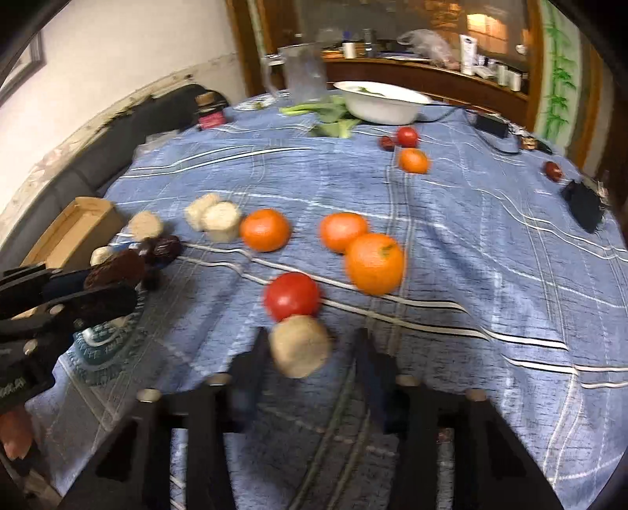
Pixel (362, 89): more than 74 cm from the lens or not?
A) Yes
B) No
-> B
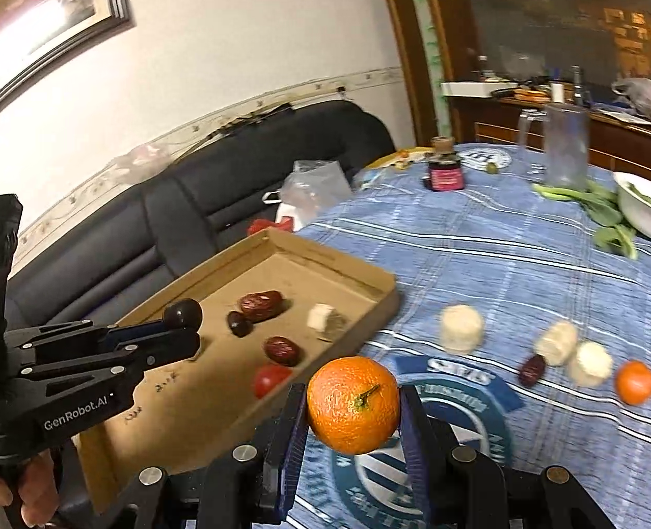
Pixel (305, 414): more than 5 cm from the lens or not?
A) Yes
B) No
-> A
